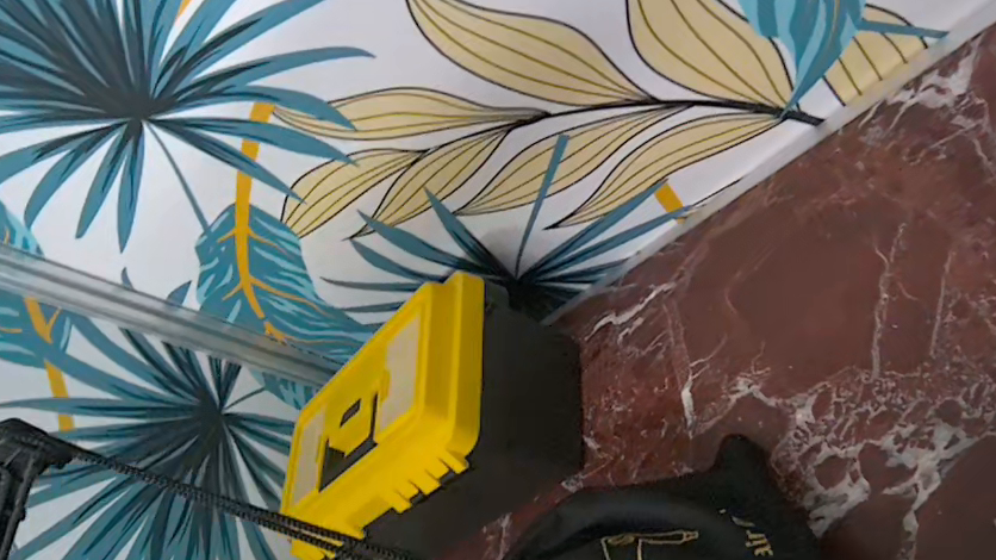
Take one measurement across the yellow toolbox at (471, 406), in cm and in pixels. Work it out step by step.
Actual size ~ 28.2 cm
Edge pixels: (348, 534), (549, 327)
Size in the image = sqrt((549 - 348)**2 + (534 - 327)**2) = 289 px
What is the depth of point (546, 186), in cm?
77.5
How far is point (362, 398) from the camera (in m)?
0.817
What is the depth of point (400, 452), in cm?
71.8
